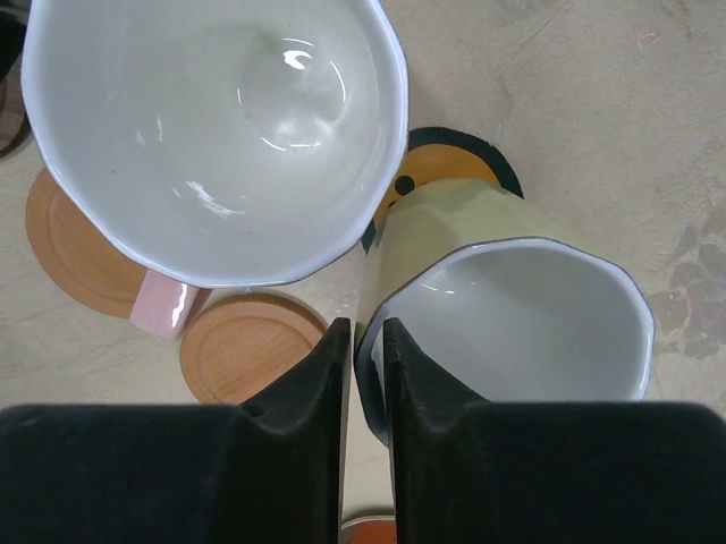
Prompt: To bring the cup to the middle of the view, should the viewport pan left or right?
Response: left

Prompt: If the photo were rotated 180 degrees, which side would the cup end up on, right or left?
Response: right

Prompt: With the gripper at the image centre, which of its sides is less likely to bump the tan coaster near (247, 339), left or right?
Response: right

